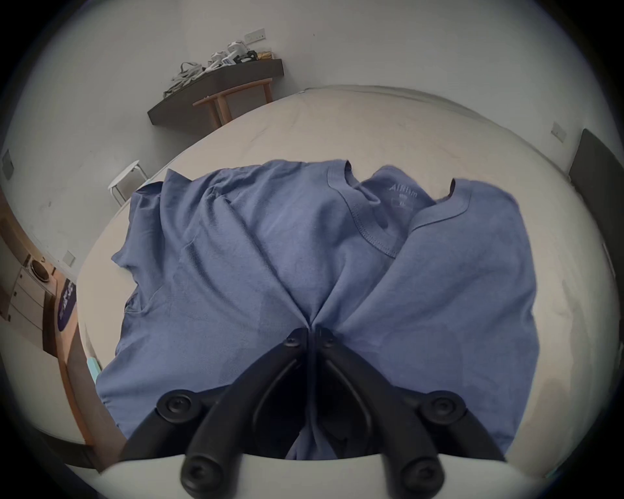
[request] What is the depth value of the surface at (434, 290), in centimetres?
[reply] 10.4 centimetres
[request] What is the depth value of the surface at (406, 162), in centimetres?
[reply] 21.3 centimetres
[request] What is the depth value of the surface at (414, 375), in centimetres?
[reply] 8.4 centimetres
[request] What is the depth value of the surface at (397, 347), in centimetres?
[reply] 9.7 centimetres
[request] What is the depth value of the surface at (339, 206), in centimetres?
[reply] 14.3 centimetres
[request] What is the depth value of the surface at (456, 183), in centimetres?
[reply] 14.4 centimetres
